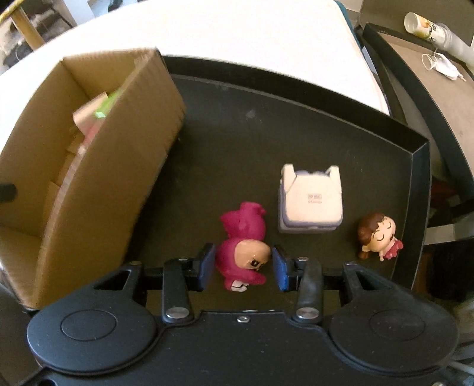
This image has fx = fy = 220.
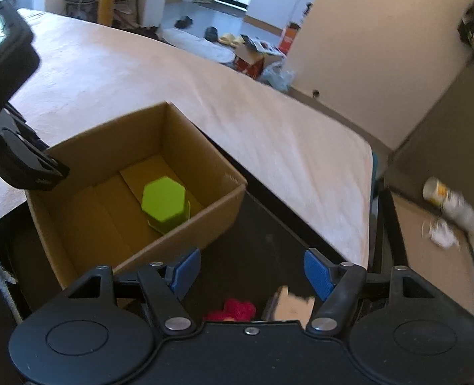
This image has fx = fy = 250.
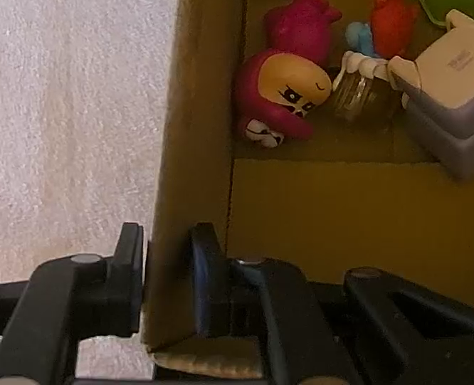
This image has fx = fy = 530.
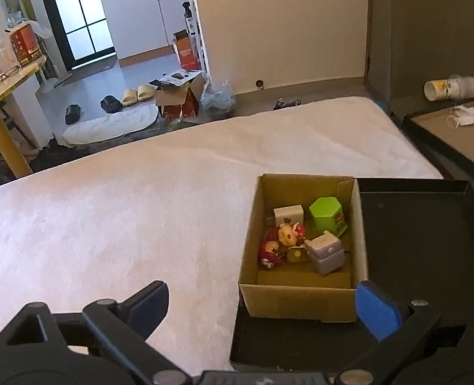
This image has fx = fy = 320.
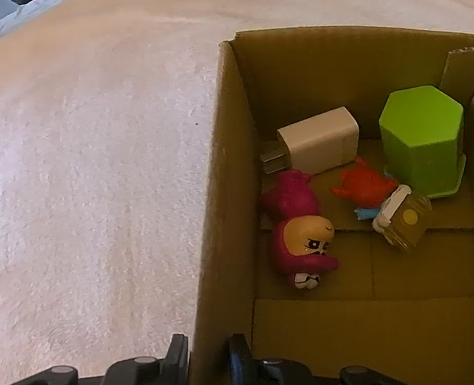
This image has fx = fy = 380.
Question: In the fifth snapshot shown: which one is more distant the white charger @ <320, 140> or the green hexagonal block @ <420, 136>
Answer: Between the white charger @ <320, 140> and the green hexagonal block @ <420, 136>, the more distant from the lens is the white charger.

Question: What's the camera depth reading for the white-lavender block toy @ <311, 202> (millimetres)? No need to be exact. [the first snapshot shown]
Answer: Relative to the camera, the white-lavender block toy @ <311, 202> sits at a depth of 136 millimetres.

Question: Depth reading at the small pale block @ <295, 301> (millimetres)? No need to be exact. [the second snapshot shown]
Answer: The depth of the small pale block @ <295, 301> is 232 millimetres.

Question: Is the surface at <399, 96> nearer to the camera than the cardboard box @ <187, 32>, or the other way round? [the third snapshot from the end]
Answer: Of the cardboard box @ <187, 32> and the surface at <399, 96>, the camera is closer to the cardboard box @ <187, 32>.

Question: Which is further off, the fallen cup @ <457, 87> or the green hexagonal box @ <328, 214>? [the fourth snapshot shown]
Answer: Given the fallen cup @ <457, 87> and the green hexagonal box @ <328, 214>, the farther one from the lens is the fallen cup.

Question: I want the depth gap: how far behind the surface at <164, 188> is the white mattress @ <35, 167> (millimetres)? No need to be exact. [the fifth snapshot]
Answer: The additional distance from the camera to the white mattress @ <35, 167>, beyond the surface at <164, 188>, is 44 millimetres.

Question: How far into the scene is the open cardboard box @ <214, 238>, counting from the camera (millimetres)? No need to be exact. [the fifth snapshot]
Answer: The open cardboard box @ <214, 238> appears at a camera distance of 138 millimetres.

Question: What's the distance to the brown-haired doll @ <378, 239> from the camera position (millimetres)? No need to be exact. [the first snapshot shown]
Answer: As far as I can tell, the brown-haired doll @ <378, 239> is 138 millimetres from the camera.

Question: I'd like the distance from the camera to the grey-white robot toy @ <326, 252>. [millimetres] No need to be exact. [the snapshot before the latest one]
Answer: The grey-white robot toy @ <326, 252> lies at roughly 405 millimetres from the camera.

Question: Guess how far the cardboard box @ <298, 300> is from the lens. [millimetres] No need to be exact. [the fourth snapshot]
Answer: Seen from the camera, the cardboard box @ <298, 300> lies at a depth of 334 millimetres.

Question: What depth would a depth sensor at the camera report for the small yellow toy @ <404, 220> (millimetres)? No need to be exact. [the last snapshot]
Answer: The small yellow toy @ <404, 220> is at a depth of 188 millimetres.

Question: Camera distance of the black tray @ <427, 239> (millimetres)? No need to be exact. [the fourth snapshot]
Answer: The camera is separated from the black tray @ <427, 239> by 437 millimetres.

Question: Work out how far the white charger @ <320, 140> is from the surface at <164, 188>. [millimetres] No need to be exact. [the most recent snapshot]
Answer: Taking depth into account, the white charger @ <320, 140> and the surface at <164, 188> are 115 millimetres apart.

